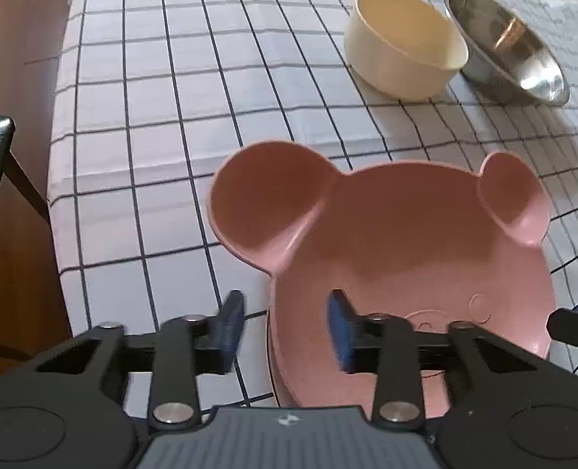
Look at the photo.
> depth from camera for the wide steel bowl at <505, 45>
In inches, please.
15.7 in.
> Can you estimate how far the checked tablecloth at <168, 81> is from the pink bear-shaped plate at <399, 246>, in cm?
20.6 cm.
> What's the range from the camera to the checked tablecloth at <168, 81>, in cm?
26.8 cm.
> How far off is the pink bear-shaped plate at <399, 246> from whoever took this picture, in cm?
22.6 cm.
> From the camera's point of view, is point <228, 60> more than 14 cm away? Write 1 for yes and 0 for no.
1
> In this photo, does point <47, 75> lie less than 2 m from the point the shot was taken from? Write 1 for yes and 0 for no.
1
